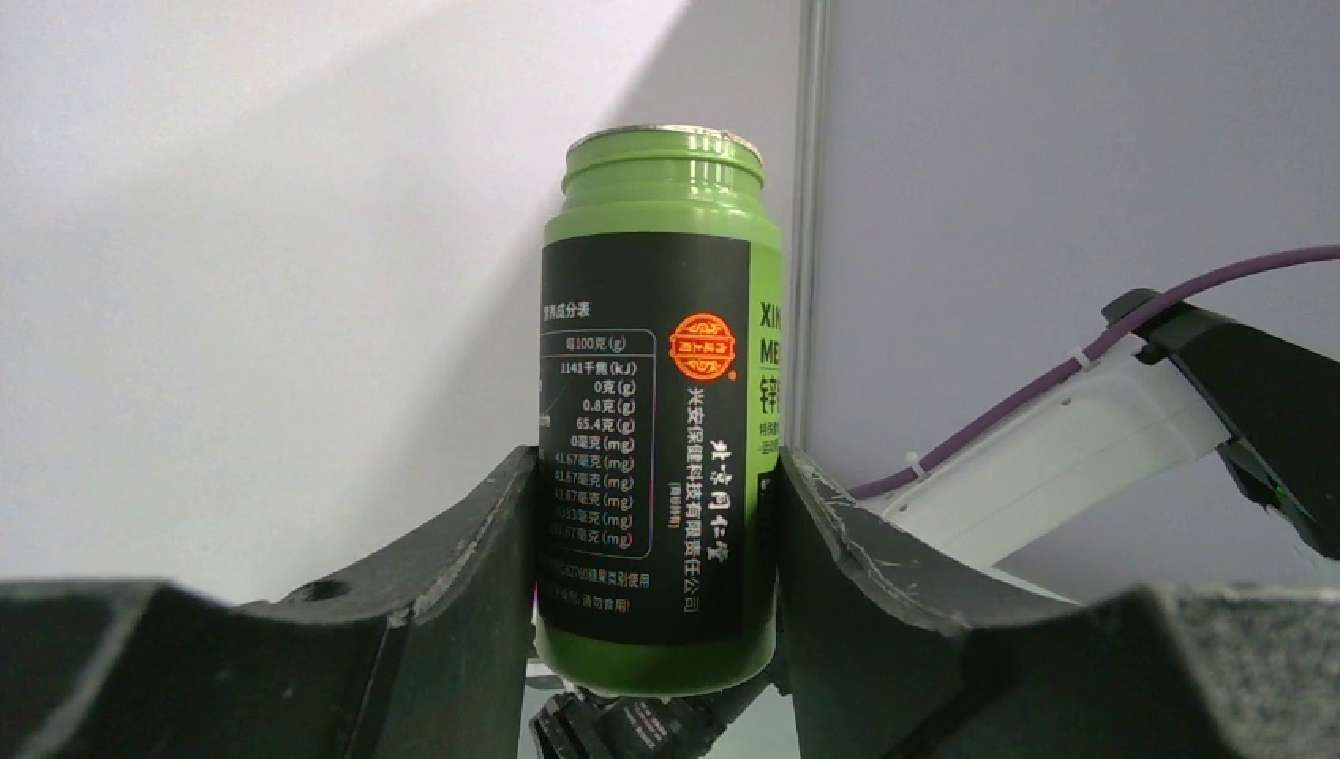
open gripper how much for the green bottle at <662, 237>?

45 millimeters

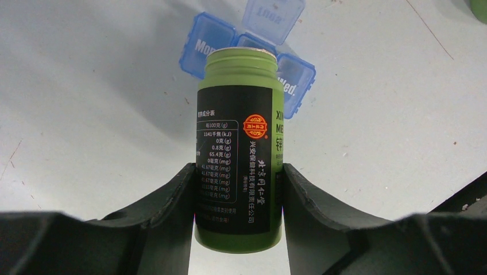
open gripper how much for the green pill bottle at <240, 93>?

45 millimeters

